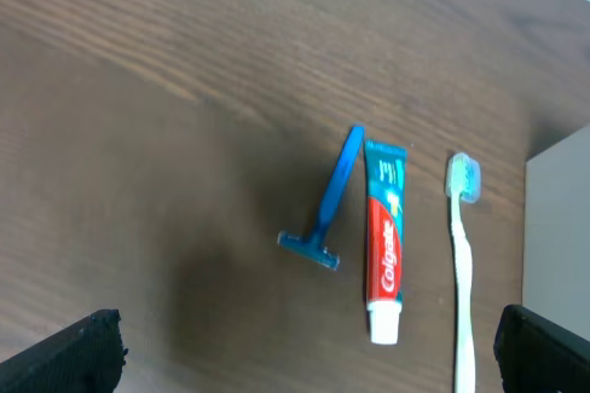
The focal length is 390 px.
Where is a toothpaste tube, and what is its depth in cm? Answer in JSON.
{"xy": [386, 157], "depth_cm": 30.1}
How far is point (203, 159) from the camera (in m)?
0.27
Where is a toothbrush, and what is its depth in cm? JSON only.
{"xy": [463, 173], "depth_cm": 30.5}
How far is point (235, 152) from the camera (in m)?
0.28
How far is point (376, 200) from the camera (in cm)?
27.9
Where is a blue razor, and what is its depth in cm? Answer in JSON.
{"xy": [307, 246], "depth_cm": 26.4}
